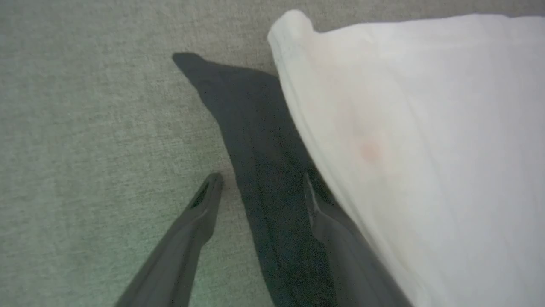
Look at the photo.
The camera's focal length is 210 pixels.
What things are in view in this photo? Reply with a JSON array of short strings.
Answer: ["white cloth", "dark cloth", "grey-green woven surface", "two gripper fingers"]
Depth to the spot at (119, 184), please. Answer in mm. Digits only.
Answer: 102
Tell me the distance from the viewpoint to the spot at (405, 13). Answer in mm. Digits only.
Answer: 132
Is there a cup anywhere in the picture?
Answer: No, there's no cup.
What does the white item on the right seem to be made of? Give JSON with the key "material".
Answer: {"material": "fabric"}
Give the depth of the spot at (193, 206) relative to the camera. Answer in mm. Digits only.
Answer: 81
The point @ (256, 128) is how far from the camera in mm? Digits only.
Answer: 113
